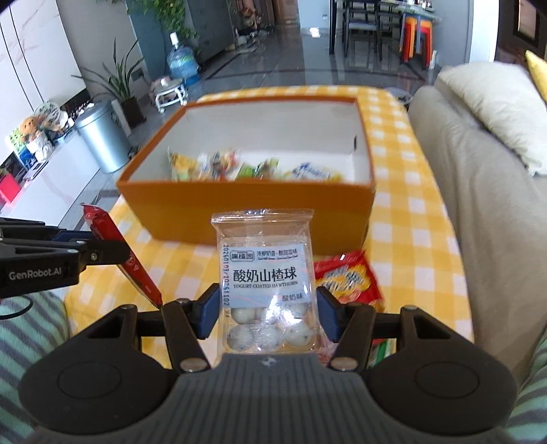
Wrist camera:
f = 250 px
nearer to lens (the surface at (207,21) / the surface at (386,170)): the surface at (386,170)
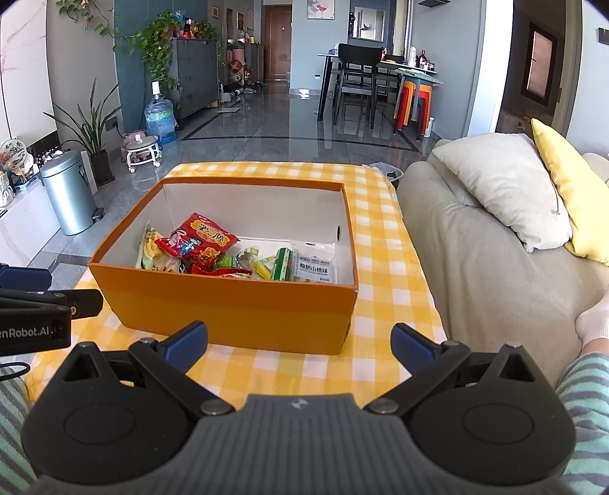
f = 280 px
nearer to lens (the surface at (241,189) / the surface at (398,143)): the surface at (241,189)
